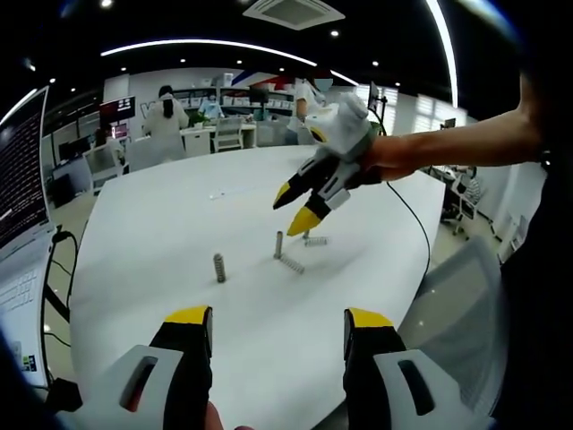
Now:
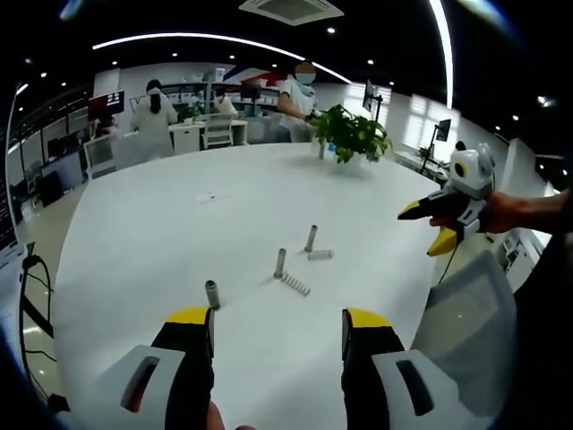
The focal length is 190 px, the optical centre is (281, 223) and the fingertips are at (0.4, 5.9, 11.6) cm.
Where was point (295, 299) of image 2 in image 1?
[292, 277]
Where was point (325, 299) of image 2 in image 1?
[319, 278]
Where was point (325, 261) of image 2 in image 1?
[321, 246]
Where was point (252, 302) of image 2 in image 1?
[253, 277]
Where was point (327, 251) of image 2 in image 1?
[322, 238]
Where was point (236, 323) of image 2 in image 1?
[238, 298]
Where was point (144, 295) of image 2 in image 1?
[158, 274]
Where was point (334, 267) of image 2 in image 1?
[329, 252]
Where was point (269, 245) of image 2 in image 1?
[270, 232]
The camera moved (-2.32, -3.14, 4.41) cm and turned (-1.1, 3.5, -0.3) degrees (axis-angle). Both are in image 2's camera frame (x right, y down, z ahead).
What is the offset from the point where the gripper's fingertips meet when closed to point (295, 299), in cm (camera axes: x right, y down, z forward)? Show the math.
In image 1: (292, 277)
Lens distortion: too large to triangulate
Depth by eye ≈ 27.9 cm
Right of the camera ≈ 2.2 cm
Down from the camera ≈ 11.8 cm
From the fingertips = (right, down, depth) - fingertips = (2.2, 11.8, 27.9) - (0.4, 5.9, 11.6) = (1.8, 5.9, 16.3) cm
Between the fingers? no
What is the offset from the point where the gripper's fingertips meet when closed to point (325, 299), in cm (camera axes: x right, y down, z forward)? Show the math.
In image 1: (319, 278)
Lens distortion: too large to triangulate
Depth by eye ≈ 28.3 cm
Right of the camera ≈ 7.0 cm
Down from the camera ≈ 12.3 cm
From the fingertips = (right, down, depth) - fingertips = (7.0, 12.3, 28.3) - (0.4, 5.9, 11.6) = (6.6, 6.4, 16.7) cm
Between the fingers? no
